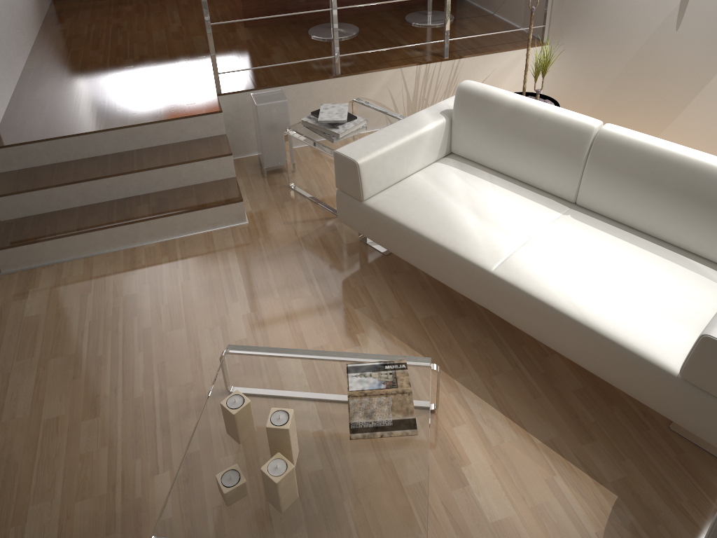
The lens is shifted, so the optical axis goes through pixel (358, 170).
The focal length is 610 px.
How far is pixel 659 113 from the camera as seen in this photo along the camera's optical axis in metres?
3.40

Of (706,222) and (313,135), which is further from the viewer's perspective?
(313,135)

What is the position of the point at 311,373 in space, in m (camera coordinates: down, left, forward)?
(0.69, 0.16, 2.08)

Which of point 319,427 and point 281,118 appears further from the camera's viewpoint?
point 281,118

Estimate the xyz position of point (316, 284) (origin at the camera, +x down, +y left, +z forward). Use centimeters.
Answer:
(53, 20, 285)

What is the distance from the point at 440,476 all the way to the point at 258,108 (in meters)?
2.17

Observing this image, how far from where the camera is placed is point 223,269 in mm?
2973

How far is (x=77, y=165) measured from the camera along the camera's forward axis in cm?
330

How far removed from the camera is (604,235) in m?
2.44

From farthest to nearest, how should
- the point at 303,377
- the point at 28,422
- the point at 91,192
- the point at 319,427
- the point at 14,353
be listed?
1. the point at 91,192
2. the point at 14,353
3. the point at 28,422
4. the point at 303,377
5. the point at 319,427

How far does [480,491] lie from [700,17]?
8.02ft

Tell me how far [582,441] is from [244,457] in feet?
3.75

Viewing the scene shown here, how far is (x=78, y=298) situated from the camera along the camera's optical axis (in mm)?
2830

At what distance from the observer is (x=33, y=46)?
463 centimetres

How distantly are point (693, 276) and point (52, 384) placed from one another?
8.07ft

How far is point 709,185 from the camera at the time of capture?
2.24m

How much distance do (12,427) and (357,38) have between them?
3223mm

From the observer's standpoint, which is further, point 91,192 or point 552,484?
point 91,192

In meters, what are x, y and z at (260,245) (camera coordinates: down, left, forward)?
(0.38, 0.50, 3.13)

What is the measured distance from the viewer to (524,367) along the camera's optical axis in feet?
7.83

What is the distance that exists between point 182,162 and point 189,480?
185 centimetres

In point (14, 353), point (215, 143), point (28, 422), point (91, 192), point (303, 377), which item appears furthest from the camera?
point (215, 143)

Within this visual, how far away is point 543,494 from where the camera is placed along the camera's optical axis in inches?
76.5
